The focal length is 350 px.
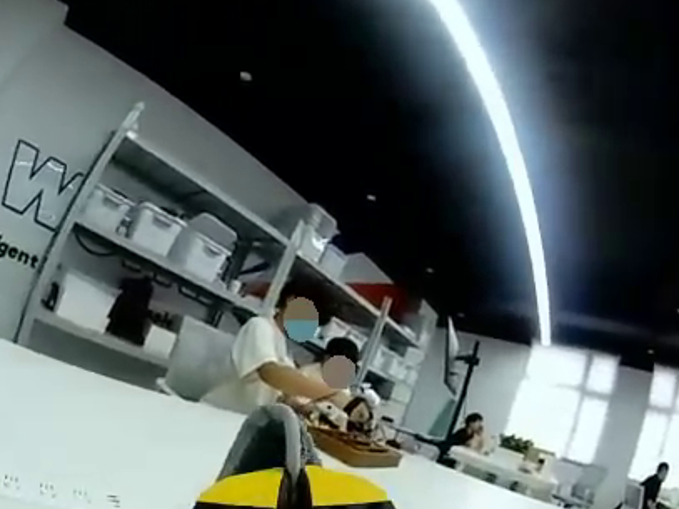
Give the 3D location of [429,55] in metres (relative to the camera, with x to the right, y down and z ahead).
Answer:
(0.584, -1.223, 1.874)

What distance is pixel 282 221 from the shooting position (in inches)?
123.08

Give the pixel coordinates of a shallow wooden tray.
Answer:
[357, 449]

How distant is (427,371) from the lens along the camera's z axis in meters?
5.317

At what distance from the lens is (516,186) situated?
219.2cm

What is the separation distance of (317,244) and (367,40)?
1.673 m

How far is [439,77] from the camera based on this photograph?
2.003 m

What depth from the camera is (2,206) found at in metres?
1.492

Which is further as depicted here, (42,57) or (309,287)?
(309,287)

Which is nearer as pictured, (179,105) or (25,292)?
(25,292)

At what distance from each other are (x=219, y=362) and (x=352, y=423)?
0.825 meters

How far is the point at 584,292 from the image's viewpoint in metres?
3.540

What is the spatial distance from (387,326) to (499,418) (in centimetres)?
262.1

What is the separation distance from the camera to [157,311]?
8.017 feet

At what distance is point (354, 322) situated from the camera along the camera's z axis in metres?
4.119

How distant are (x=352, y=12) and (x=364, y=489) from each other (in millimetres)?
2217

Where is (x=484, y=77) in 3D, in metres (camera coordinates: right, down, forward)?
(0.761, -0.919, 1.541)

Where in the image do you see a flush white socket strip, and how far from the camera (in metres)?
[15, 483], 0.174 metres

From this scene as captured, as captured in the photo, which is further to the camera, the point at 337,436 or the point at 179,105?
the point at 179,105
